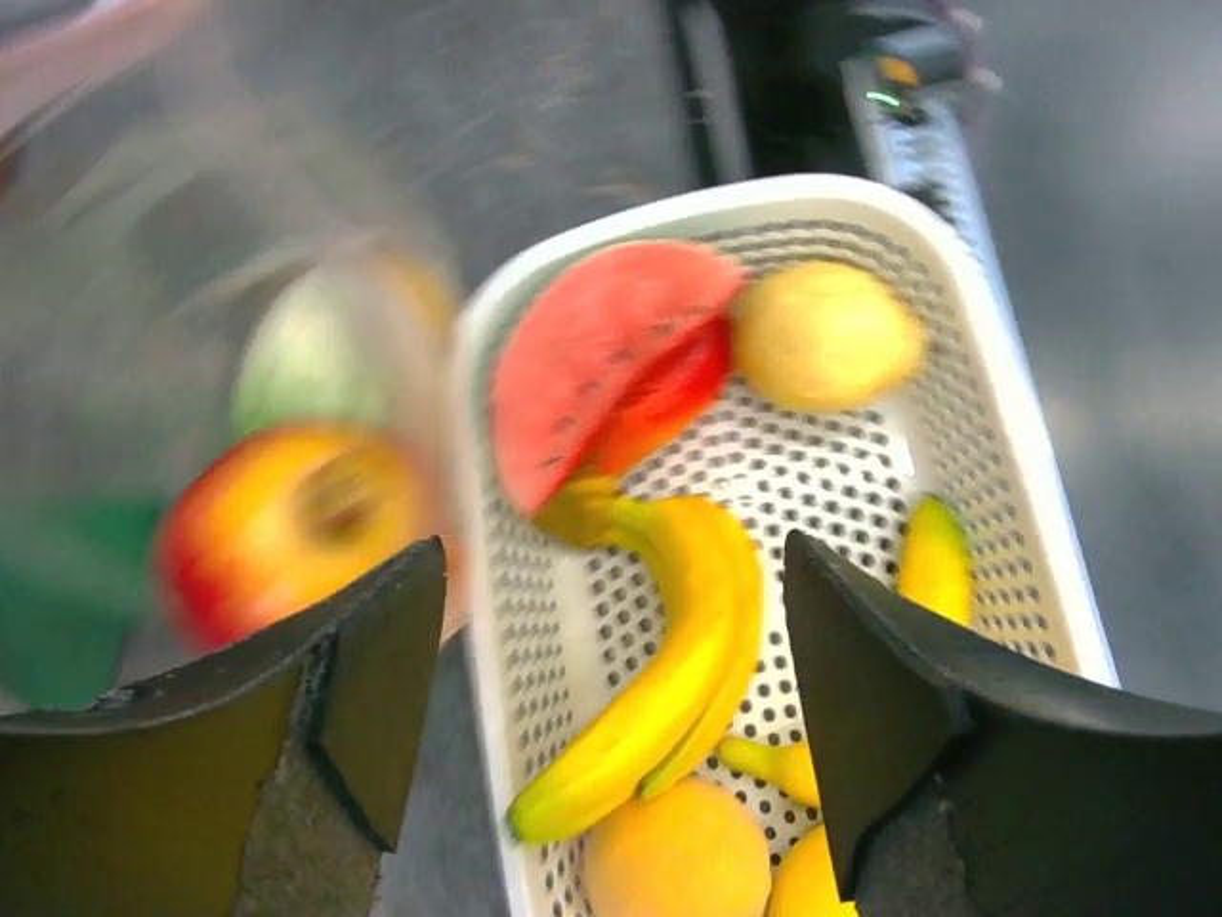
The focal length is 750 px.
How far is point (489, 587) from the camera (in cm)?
33.0
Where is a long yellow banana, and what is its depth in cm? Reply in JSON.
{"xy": [592, 778], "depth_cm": 27.3}
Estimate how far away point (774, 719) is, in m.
0.370
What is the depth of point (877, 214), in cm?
33.4
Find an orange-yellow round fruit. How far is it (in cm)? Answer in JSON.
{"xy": [676, 854], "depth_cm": 30.3}
